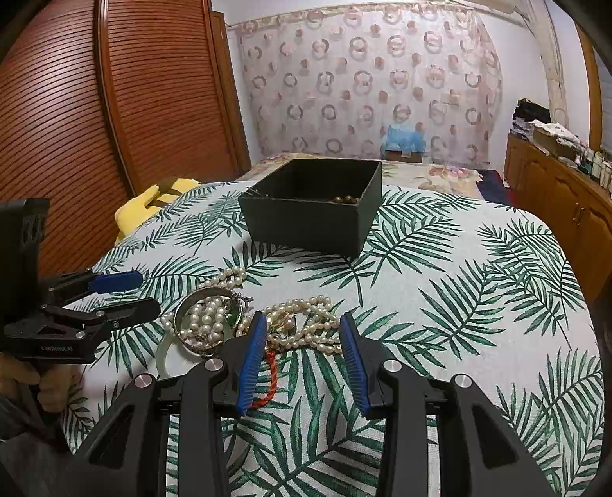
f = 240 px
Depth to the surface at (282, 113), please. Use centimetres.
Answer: 201.1 cm
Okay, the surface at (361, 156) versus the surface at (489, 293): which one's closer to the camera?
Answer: The surface at (489, 293)
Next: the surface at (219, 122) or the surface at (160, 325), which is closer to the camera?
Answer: The surface at (160, 325)
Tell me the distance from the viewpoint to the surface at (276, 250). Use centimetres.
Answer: 25.4 cm
